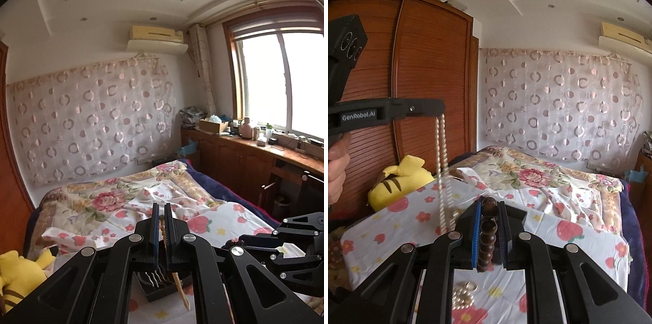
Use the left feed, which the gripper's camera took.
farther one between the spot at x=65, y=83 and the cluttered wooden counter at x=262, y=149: the spot at x=65, y=83
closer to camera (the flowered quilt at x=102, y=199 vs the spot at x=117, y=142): the flowered quilt at x=102, y=199
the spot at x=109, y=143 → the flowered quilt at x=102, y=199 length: 1.05 m
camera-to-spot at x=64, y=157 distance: 1.73 m
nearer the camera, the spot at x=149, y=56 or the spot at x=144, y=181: the spot at x=144, y=181
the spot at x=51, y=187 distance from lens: 1.73 m
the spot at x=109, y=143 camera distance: 1.97 m
